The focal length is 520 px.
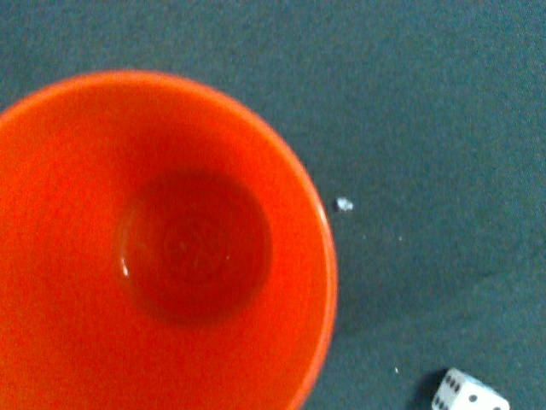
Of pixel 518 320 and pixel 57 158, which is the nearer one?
pixel 57 158

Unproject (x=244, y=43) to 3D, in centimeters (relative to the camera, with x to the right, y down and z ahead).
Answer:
(-1.0, -5.6, 18.1)

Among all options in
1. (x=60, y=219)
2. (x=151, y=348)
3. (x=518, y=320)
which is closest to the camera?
(x=60, y=219)

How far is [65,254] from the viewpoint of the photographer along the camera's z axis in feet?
0.460

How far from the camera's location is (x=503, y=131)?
180 millimetres

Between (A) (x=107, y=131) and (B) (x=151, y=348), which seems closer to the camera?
(A) (x=107, y=131)

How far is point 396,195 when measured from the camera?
0.592ft

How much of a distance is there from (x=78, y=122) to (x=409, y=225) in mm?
115

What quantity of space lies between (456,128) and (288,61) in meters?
0.063

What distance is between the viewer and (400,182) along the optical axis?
0.180m

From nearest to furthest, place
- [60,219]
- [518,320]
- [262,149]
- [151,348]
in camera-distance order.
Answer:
[262,149] < [60,219] < [151,348] < [518,320]

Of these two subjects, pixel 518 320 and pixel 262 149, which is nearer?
pixel 262 149

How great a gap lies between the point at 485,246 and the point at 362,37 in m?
0.084

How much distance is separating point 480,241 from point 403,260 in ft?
0.090

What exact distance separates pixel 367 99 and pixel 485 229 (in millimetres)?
60

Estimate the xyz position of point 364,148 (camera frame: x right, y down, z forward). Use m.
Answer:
(0.032, -0.020, 0.181)

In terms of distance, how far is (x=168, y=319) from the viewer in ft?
0.576

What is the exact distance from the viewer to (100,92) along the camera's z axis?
102 mm

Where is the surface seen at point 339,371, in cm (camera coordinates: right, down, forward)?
(2.3, 5.7, 18.0)

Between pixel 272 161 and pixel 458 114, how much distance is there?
0.101m

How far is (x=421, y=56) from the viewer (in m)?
0.180

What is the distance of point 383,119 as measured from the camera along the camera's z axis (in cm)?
18.1

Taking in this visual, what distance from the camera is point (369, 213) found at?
18.0 cm
